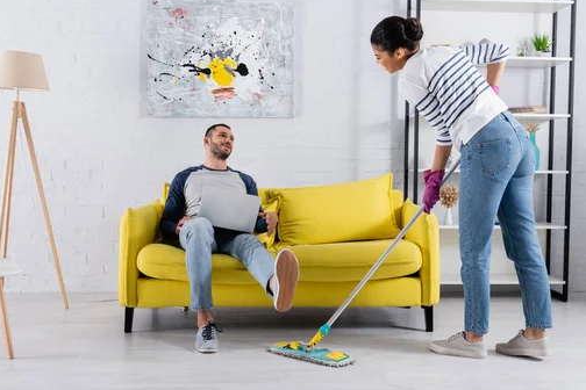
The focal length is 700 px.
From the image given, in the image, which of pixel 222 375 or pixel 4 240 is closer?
pixel 222 375

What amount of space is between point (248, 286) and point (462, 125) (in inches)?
47.6

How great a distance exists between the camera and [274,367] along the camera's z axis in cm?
261

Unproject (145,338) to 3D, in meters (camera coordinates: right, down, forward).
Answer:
(-0.65, 0.63, 3.10)

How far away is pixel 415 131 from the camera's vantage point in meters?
4.03

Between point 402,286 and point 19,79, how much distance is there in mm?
2193

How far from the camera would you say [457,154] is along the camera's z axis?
4.14 m

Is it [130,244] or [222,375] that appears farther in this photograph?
[130,244]

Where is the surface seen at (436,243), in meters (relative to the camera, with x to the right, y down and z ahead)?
(0.66, 0.22, 3.21)

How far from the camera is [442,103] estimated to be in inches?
104

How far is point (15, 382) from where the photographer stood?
2.42 meters

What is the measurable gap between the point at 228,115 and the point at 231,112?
0.03m

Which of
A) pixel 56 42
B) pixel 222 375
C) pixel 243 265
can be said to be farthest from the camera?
pixel 56 42

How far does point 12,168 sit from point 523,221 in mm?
2577

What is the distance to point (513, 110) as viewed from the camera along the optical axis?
406 centimetres

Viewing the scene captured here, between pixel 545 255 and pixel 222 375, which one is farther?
pixel 545 255

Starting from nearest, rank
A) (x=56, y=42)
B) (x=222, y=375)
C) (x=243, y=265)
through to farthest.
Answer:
(x=222, y=375)
(x=243, y=265)
(x=56, y=42)

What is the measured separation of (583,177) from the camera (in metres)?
4.41

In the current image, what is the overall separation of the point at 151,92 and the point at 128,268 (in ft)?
4.82

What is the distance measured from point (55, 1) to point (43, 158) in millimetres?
946

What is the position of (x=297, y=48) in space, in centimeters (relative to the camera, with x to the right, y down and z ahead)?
(3, -90, 432)

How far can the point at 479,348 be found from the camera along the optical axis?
2751 millimetres

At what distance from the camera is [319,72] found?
4335mm
